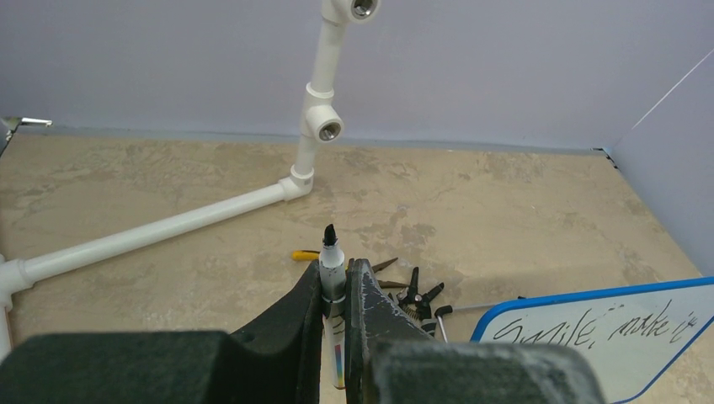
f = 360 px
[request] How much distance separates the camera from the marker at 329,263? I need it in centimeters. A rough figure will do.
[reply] About 12 centimeters.
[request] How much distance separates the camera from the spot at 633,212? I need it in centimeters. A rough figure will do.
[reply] About 72 centimeters.
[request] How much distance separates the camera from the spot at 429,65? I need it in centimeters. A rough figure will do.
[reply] About 60 centimeters.
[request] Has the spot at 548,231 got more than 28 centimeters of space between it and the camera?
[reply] Yes.
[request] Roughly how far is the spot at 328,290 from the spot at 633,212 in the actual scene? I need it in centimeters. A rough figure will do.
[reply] About 83 centimeters.
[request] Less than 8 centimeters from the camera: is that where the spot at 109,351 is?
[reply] Yes.
